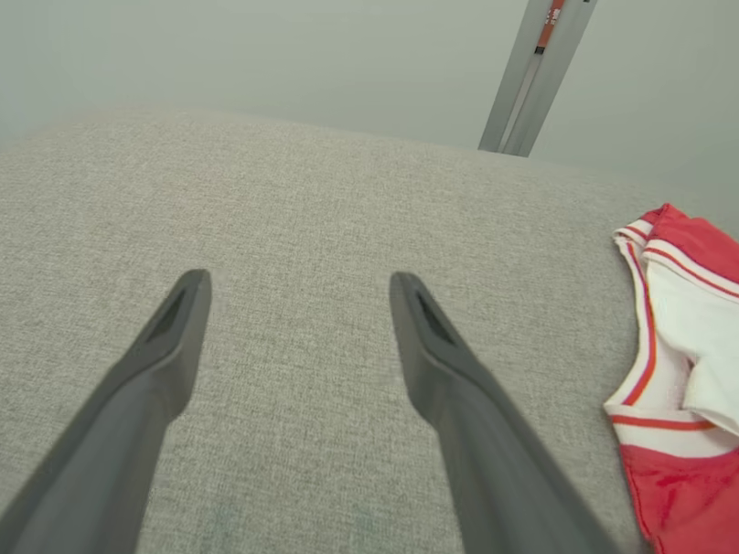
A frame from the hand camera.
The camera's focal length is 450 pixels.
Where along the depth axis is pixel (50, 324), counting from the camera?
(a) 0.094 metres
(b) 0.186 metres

(b)

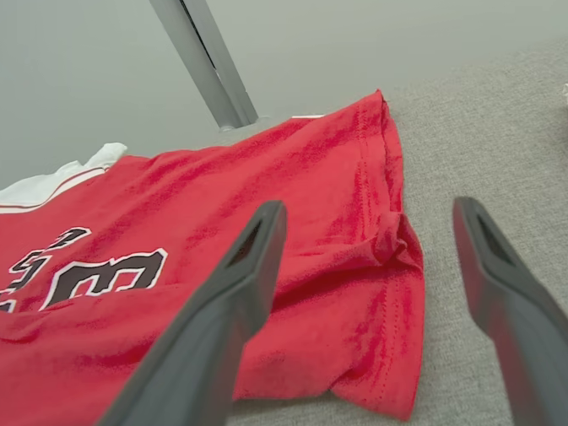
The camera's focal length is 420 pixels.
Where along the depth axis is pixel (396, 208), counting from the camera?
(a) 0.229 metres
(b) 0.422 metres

(a)

